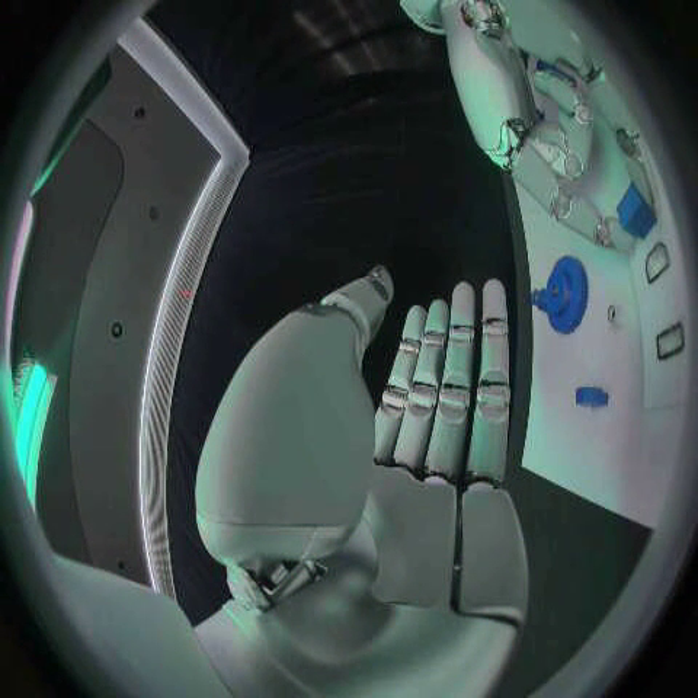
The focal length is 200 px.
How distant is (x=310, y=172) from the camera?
847mm

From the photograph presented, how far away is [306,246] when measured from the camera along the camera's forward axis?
749mm

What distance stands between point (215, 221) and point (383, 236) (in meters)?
1.300

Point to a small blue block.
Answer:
[591,396]

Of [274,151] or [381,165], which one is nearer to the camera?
[381,165]

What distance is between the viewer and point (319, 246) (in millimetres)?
724

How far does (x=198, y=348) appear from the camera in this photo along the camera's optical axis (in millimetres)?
921

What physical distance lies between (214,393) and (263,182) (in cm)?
103.5

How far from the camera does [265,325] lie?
2.448ft

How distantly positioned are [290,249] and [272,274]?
0.372ft

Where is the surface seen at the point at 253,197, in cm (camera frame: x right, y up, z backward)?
(-61.8, 76.9, -100.5)

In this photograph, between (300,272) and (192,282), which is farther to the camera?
(192,282)

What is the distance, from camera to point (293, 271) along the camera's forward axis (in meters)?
0.746

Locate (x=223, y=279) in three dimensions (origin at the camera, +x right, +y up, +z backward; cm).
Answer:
(-71.8, 31.4, -93.5)

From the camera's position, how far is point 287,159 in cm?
96.4

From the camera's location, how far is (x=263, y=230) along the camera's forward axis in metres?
0.878

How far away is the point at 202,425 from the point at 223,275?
662mm
